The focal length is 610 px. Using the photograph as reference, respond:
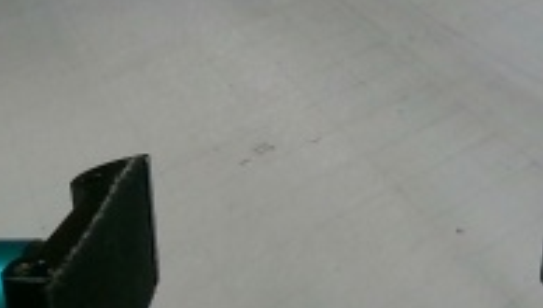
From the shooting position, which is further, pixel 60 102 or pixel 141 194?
pixel 60 102

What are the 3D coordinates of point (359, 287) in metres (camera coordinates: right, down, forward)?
(0.028, 0.042, 0.192)

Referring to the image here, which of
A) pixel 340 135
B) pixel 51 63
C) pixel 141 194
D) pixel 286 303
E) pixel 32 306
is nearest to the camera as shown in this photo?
pixel 32 306

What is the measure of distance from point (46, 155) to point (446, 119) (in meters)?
0.168

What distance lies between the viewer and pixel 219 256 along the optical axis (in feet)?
0.684

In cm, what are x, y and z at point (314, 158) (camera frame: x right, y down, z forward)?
(1.7, 0.2, 23.7)

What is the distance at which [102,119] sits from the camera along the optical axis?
0.275 meters

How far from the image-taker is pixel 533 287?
7.18 inches

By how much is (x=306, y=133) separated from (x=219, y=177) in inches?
1.59

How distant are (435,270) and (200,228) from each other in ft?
0.272

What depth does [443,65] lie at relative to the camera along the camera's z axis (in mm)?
269

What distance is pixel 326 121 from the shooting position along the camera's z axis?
0.826 feet

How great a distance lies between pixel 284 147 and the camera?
0.801ft

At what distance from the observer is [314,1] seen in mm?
324

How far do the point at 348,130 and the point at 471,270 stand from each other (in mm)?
80

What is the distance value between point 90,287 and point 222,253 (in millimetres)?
132

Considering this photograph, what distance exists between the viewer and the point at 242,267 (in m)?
0.204

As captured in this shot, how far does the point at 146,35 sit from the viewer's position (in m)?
0.322

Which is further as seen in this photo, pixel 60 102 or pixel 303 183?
pixel 60 102

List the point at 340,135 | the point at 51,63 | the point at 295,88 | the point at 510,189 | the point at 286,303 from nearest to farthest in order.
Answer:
1. the point at 286,303
2. the point at 510,189
3. the point at 340,135
4. the point at 295,88
5. the point at 51,63

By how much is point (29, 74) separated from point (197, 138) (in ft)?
0.367

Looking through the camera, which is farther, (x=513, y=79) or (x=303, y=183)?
(x=513, y=79)

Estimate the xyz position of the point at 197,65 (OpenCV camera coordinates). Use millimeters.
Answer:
(-35, -42, 294)
